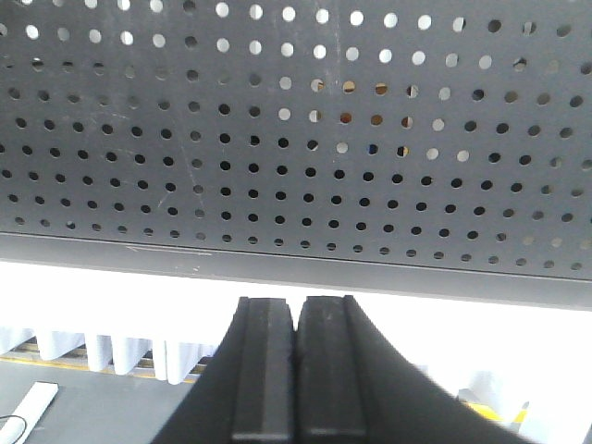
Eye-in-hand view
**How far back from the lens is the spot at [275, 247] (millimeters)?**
277 millimeters

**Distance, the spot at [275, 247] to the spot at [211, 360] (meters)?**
0.192 meters

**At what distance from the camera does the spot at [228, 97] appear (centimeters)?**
23.7 centimeters

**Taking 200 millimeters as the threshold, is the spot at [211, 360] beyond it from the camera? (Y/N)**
N

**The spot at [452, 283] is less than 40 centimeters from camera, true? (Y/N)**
Y

